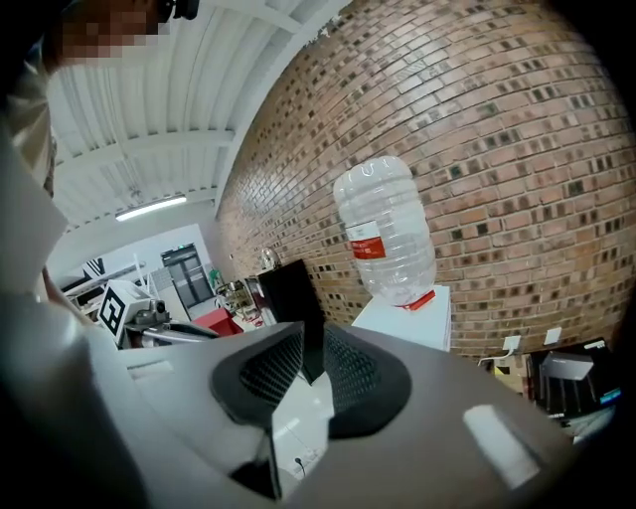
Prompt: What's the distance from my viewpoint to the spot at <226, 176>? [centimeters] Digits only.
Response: 196.6

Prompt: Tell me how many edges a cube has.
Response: A cube has 12 edges.

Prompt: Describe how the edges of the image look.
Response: Dark and curved, with fisheye distortion.

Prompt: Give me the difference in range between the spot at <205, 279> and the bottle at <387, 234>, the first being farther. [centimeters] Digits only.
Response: 531.2

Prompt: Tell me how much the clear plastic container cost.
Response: I can't tell its price from the photo.

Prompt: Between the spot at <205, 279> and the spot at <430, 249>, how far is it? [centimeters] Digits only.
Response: 746.9

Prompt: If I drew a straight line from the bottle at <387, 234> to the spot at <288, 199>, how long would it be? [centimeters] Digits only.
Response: 95.0

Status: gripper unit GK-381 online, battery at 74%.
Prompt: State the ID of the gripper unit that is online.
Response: GK-381

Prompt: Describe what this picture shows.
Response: A fisheye view from a gripper shows a large clear plastic bottle with a red and white label on a white stand in front of a brick wall, with a cluttered room and a white ceiling to the left.

